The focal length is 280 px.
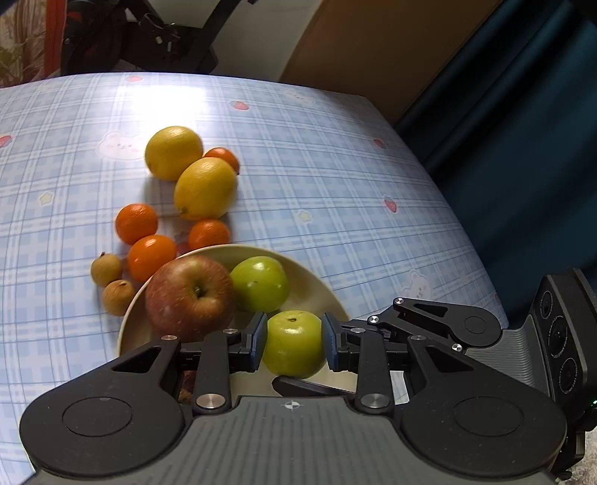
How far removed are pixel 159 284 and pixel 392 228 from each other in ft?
0.98

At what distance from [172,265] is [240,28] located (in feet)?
3.77

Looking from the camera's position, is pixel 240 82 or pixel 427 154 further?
pixel 427 154

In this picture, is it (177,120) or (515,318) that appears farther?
(515,318)

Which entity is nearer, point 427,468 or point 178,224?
point 427,468

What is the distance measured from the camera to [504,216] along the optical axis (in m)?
0.43

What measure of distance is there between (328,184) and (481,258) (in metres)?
0.37

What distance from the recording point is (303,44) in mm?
479

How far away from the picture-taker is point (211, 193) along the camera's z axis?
0.21 metres

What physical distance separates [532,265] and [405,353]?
512 mm

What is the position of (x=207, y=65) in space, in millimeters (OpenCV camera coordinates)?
(-327, -668, 801)

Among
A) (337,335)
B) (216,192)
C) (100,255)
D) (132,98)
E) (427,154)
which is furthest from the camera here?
(427,154)

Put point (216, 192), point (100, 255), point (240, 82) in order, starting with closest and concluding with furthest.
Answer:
point (100, 255) → point (216, 192) → point (240, 82)

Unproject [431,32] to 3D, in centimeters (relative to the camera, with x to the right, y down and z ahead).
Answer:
(28.4, -46.8, 40.3)

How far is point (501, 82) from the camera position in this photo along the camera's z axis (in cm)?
38.0

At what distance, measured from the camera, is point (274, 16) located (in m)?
0.80

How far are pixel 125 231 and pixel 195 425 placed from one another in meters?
0.18

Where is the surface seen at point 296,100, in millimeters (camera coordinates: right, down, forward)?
(-3, -259, 429)

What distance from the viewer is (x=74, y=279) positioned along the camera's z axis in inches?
6.54

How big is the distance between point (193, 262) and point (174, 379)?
9.2 cm

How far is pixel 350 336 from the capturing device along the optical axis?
10.9cm

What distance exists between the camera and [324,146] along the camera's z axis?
0.39 metres

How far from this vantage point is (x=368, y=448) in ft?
0.14
